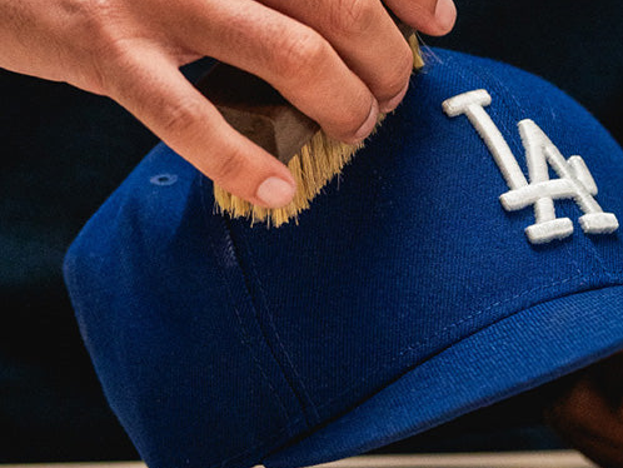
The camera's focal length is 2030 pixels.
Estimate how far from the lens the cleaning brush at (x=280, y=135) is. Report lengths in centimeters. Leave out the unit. 61.1
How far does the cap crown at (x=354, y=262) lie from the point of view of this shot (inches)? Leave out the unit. 25.1
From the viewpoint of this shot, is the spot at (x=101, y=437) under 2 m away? Yes.
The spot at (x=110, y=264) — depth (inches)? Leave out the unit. 27.1
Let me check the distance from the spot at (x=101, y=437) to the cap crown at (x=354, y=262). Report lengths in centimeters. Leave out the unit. 27.7
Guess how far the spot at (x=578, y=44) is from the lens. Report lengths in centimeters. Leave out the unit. 92.6
